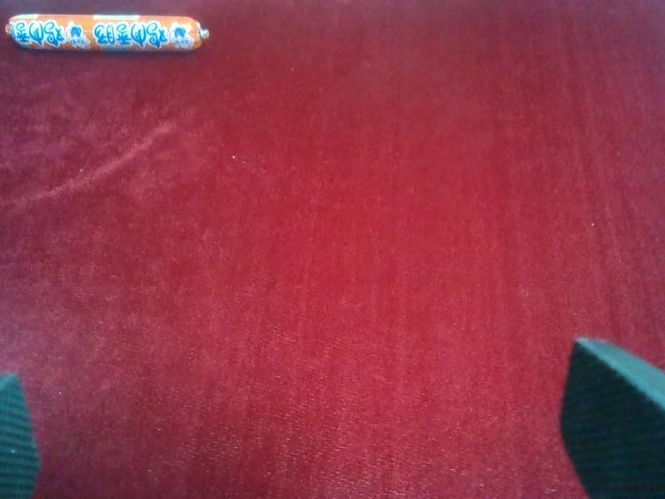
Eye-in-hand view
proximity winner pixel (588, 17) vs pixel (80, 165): Pixel (80, 165)
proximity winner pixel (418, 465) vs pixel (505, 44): Pixel (418, 465)
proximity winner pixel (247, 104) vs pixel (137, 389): Pixel (137, 389)
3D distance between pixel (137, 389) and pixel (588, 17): 19.2 inches
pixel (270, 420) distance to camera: 14.6 inches
